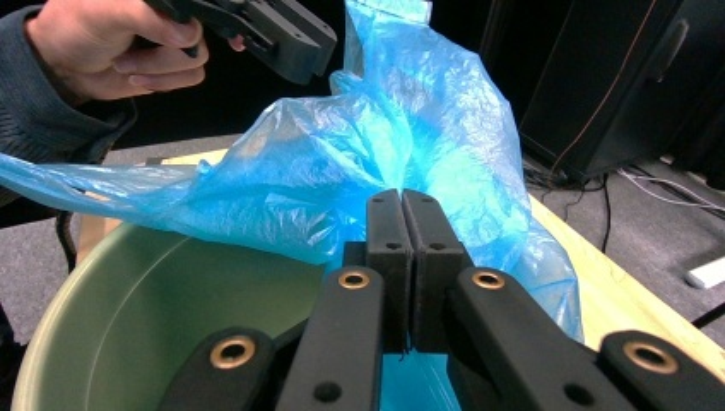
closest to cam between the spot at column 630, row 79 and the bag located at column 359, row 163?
the bag located at column 359, row 163
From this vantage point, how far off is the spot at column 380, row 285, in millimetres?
about 69 mm
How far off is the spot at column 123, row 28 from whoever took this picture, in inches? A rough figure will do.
about 8 in
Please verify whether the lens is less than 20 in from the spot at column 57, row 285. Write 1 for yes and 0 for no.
0
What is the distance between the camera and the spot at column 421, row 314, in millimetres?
about 79 mm
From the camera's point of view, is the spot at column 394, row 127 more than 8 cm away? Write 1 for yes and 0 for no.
1
